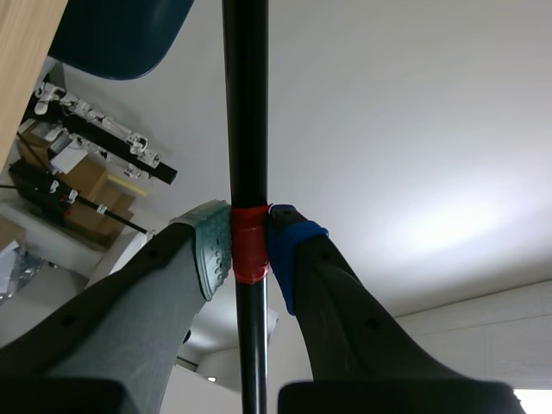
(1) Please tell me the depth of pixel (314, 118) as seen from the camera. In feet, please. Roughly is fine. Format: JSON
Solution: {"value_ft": 4}
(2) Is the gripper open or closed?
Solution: Closed on an object
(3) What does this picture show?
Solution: A robot gripper holds a black rod at a band of red tape, with a pale surface, cardboard boxes and some equipment in the background.
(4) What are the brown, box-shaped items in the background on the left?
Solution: They look like cardboard boxes.
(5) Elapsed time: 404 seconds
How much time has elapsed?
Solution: 404 seconds
